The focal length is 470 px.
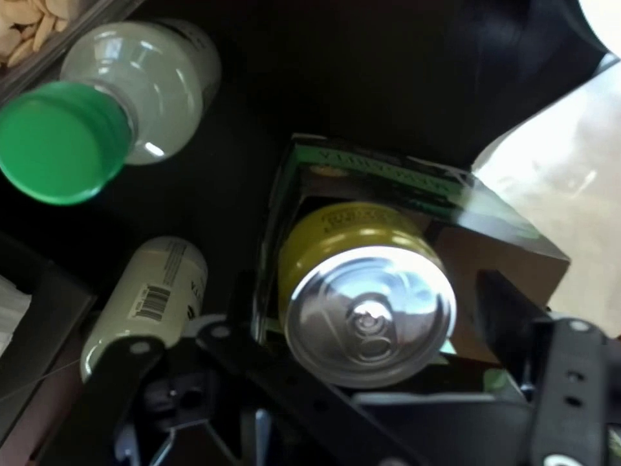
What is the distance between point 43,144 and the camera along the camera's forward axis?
0.099m

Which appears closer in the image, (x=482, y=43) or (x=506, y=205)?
(x=506, y=205)

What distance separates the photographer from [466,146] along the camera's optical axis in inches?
11.16

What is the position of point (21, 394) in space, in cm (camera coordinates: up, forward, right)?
(-10.2, 28.8, -18.2)

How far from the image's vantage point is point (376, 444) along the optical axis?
74mm

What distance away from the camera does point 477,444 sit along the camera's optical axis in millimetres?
86

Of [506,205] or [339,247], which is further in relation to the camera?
[506,205]

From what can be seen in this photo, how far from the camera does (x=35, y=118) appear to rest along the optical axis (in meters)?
0.097

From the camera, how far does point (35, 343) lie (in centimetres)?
26.7

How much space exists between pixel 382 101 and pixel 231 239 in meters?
0.122

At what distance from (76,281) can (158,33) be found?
0.153m

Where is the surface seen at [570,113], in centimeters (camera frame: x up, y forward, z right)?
(6.7, 27.6, 14.5)

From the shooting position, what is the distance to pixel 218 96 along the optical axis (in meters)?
0.257

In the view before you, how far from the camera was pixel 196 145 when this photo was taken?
0.880 feet

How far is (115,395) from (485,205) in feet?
0.593

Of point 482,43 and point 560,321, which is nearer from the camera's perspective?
point 560,321
